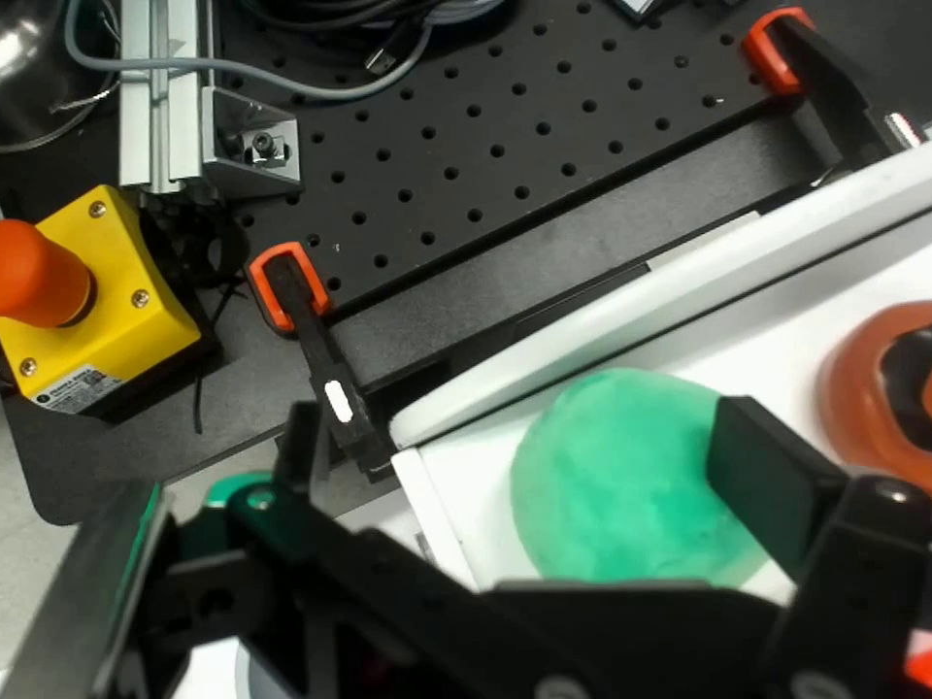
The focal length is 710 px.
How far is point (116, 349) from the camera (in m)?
0.307
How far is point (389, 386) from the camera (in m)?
0.368
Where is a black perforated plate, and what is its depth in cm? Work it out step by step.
Position in the image: (530, 117)
Endpoints: (235, 208), (748, 65)
Size in the image = sqrt((748 - 235)**2 + (208 - 65)**2) = 533 px
True size ~ 26.4 cm
Depth = focal length * true size / size in the image = 710 * 26.4 / 533 = 35.2 cm
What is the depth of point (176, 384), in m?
0.357
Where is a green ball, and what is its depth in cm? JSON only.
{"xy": [624, 517], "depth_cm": 16.6}
